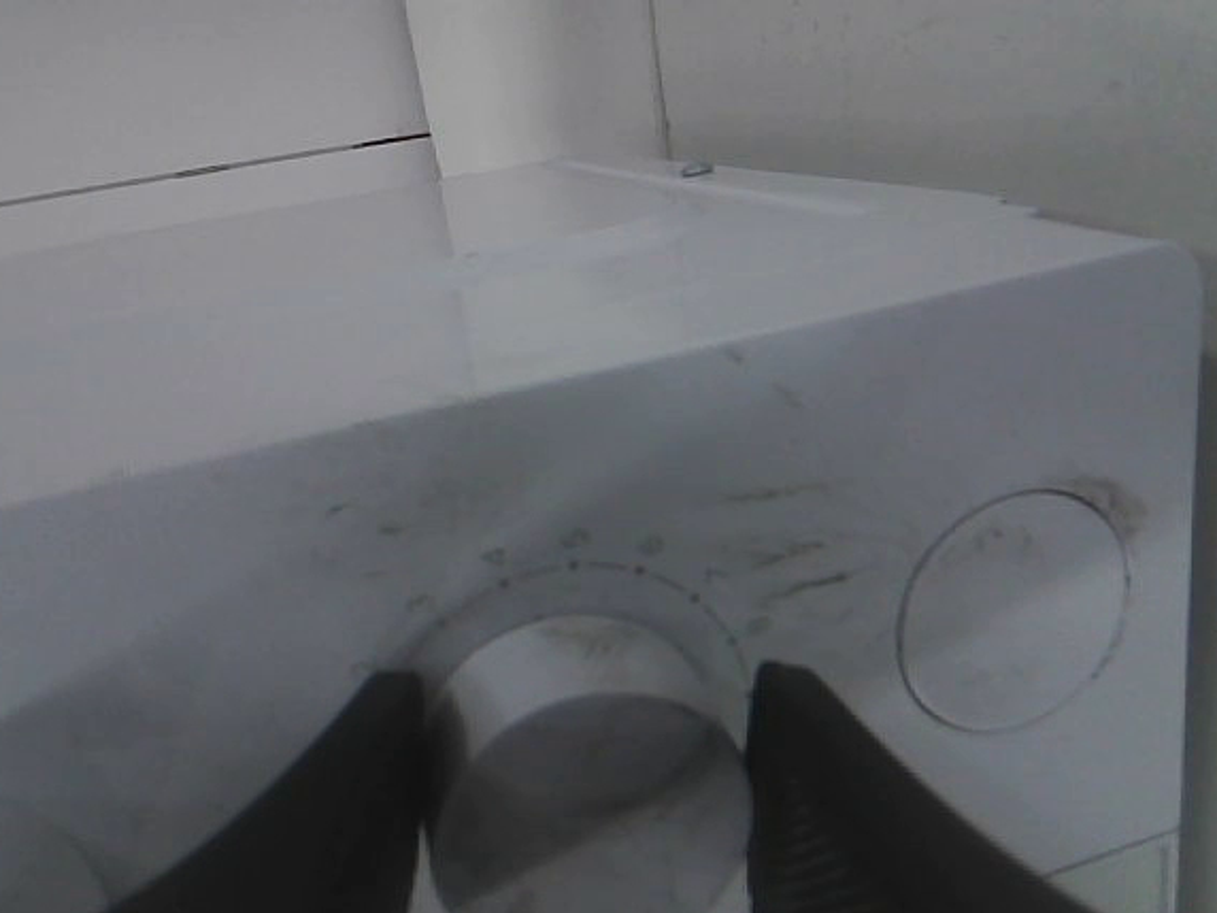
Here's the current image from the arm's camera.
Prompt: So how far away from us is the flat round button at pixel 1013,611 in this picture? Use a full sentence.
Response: The estimated depth of the flat round button at pixel 1013,611 from the camera is 144 mm.

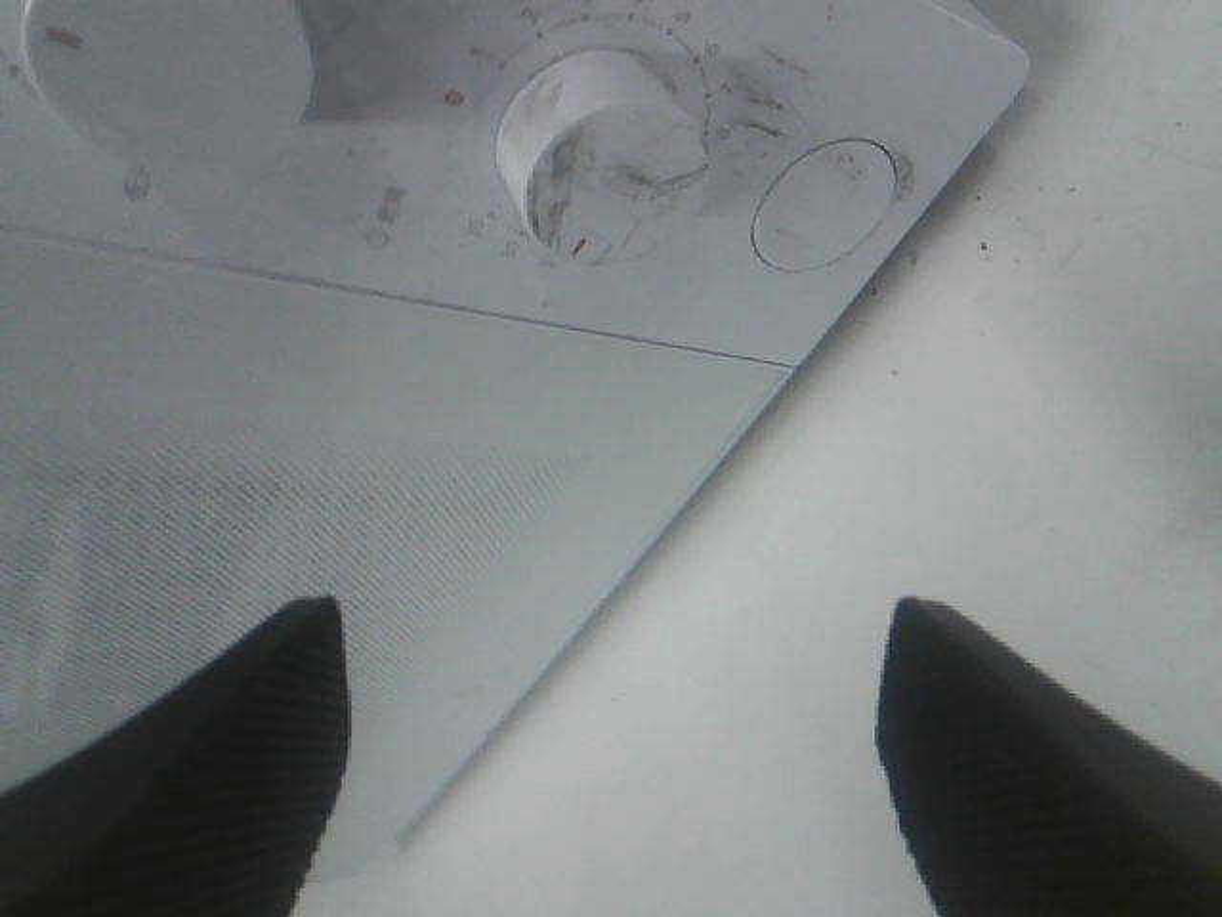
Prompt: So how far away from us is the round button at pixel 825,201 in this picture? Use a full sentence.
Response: The estimated depth of the round button at pixel 825,201 from the camera is 216 mm.

